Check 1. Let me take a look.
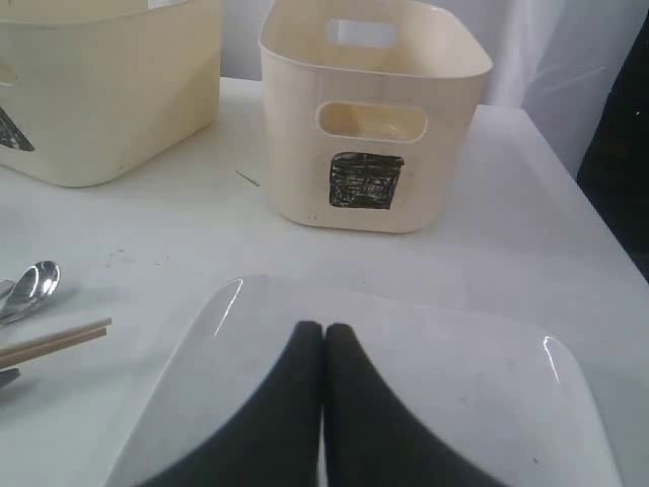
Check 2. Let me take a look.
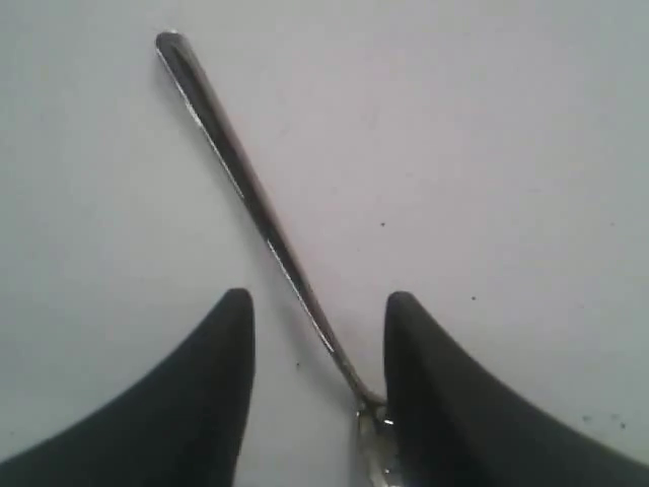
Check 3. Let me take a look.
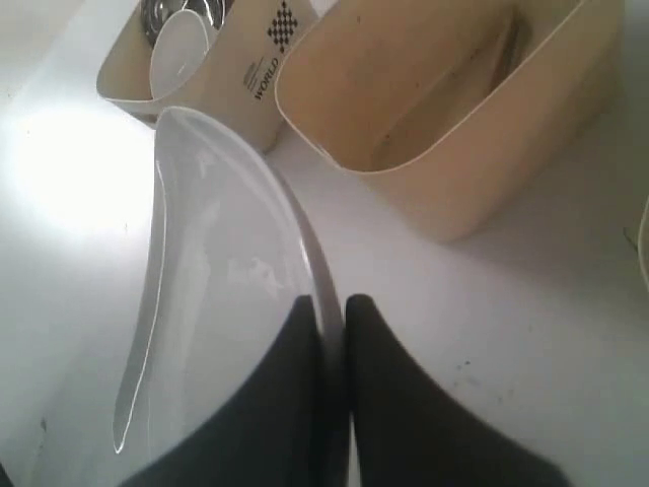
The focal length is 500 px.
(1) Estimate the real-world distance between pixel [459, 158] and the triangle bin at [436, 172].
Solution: 2.0 centimeters
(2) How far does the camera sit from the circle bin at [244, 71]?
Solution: 57.1 centimeters
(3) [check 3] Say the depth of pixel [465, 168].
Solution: 36.0 centimeters
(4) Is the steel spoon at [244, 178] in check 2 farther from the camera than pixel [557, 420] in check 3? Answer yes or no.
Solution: no
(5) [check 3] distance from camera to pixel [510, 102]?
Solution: 33.7 centimeters
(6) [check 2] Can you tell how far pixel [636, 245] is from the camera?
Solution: 21.3 centimeters
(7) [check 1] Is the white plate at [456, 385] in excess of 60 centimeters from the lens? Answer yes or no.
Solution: no
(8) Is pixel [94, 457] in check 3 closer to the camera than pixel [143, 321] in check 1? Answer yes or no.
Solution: no
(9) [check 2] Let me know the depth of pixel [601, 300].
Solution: 21.5 centimeters
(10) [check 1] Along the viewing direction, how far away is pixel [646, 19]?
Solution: 69.6 centimeters
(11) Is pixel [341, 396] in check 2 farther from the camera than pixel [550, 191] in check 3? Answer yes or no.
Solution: no
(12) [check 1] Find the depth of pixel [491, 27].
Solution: 80.2 centimeters
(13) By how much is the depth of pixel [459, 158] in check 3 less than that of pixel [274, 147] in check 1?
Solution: 6.0 centimeters
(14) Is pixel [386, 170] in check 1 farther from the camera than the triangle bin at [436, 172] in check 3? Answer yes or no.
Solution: yes
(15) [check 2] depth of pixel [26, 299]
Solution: 18.6 centimeters
